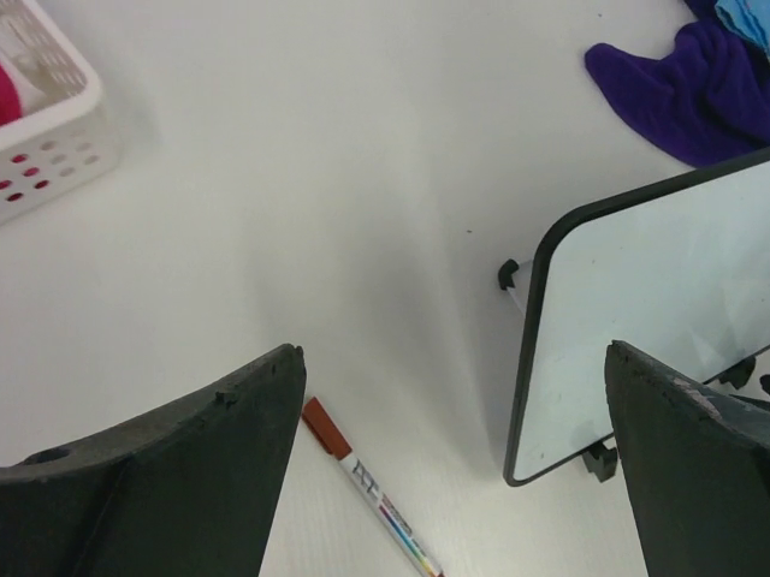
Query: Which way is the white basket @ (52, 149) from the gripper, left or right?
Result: left
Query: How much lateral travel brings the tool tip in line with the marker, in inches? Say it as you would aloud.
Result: left three inches
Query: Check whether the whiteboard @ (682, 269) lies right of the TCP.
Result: yes
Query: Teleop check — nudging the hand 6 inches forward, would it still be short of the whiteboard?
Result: no
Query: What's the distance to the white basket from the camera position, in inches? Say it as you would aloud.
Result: eleven inches
